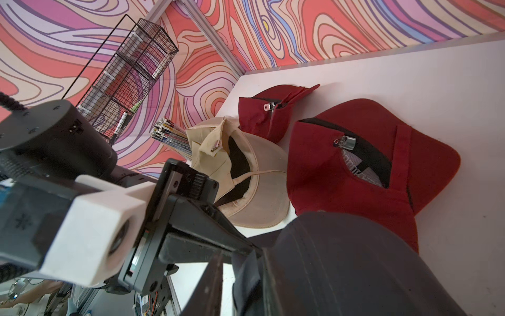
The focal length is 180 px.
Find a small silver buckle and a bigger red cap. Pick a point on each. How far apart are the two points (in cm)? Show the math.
Small silver buckle: pixel (346, 143), depth ≈ 29.7 cm
Bigger red cap: pixel (360, 115), depth ≈ 30.9 cm
Gap across the image ≈ 5.6 cm
Depth gap = 30.9 - 29.7 = 1.2 cm
Distance = sqrt(gap across the image^2 + depth gap^2) = sqrt(5.6^2 + 1.2^2) = 5.7 cm
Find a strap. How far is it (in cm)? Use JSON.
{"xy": [398, 179], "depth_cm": 24.9}
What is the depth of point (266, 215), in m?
0.350
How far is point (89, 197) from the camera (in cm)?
8.2
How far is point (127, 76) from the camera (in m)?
0.600
